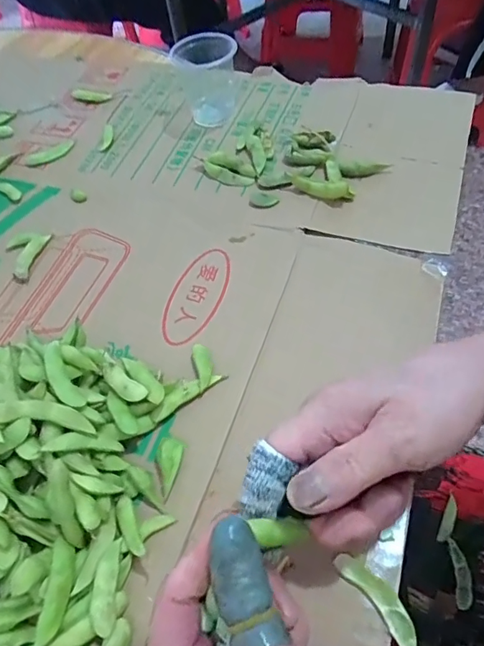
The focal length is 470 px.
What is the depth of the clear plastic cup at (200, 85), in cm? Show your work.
Endpoints: (205, 32), (205, 127)
Actual size ~ 9.8 cm
Size in the image = 127 - 32 = 95 px
Depth = focal length * actual size / size in the image = 470 * 9.8 / 95 = 48.5 cm
